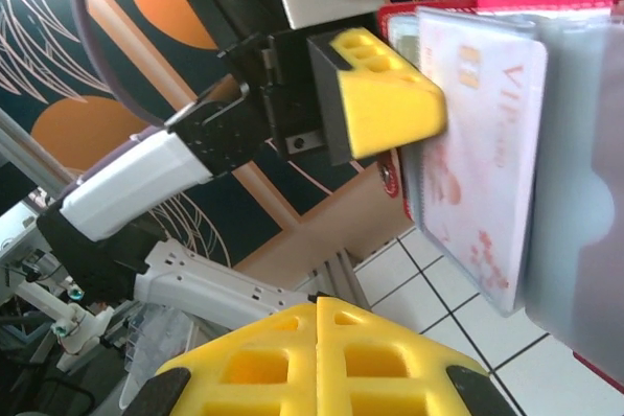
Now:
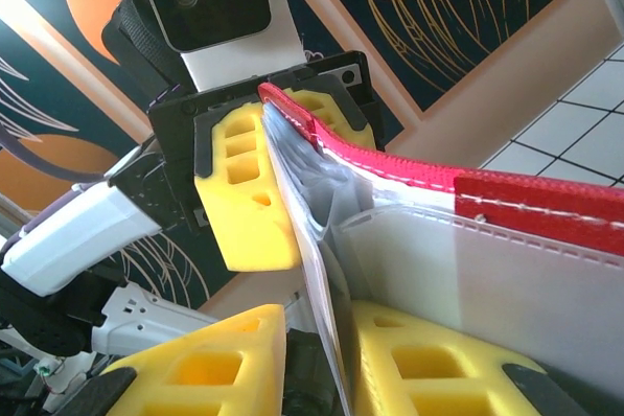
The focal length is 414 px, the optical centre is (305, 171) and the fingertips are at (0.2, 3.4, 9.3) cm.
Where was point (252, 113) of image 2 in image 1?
[358, 34]
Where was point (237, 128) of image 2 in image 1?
[352, 43]
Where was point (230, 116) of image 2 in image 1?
[340, 37]
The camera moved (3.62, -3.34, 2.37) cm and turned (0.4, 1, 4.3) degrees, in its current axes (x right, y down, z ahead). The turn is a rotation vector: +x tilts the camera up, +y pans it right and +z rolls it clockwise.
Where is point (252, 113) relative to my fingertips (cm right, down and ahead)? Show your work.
Same point in image 1: (358, 34)
Lens distortion: small
Without the rotation = (358, 34) rotated by (-0.4, -1, -4.3) degrees = (340, 34)
Shift in x = 340 − 252 = 88 px
Pixels from centre = 340 − 305 = 35 px
Depth = (focal length × move right − pixels from centre × move ahead) ÷ shift = (414 × 3.62 − 35 × 2.37) ÷ 88 = (1498.68 − 82.95) ÷ 88 = 1415.73 ÷ 88 = 16.1 cm
Right of the camera = (x − centre x) × depth ÷ focal length = (252 − 305) × 16.1 ÷ 414 = -2.1 cm
Down from the camera = (y − centre y) × depth ÷ focal length = (113 − 171) × 16.1 ÷ 414 = -2.3 cm
Offset = (right, down, depth) − fingertips = (-2.1, -2.3, 16.1) − (0.2, 3.4, 9.3) = (-2.3, -5.7, 6.8) cm
Is that point where the fingertips would close? no
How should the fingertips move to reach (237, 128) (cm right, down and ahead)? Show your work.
Same point in image 1: (352, 43)
Lens distortion: small
Without the rotation = (352, 43) rotated by (-0.4, -1, -4.3) degrees = (335, 43)
Shift in x = 335 − 237 = 98 px
Pixels from centre = 335 − 305 = 30 px
Depth = (focal length × move right − pixels from centre × move ahead) ÷ shift = (414 × 3.62 − 30 × 2.37) ÷ 98 = (1498.68 − 71.1) ÷ 98 = 1427.58 ÷ 98 = 14.6 cm
Right of the camera = (x − centre x) × depth ÷ focal length = (237 − 305) × 14.6 ÷ 414 = -2.4 cm
Down from the camera = (y − centre y) × depth ÷ focal length = (128 − 171) × 14.6 ÷ 414 = -1.5 cm
Offset = (right, down, depth) − fingertips = (-2.4, -1.5, 14.6) − (0.2, 3.4, 9.3) = (-2.6, -4.9, 5.3) cm
Is that point where the fingertips would close? no
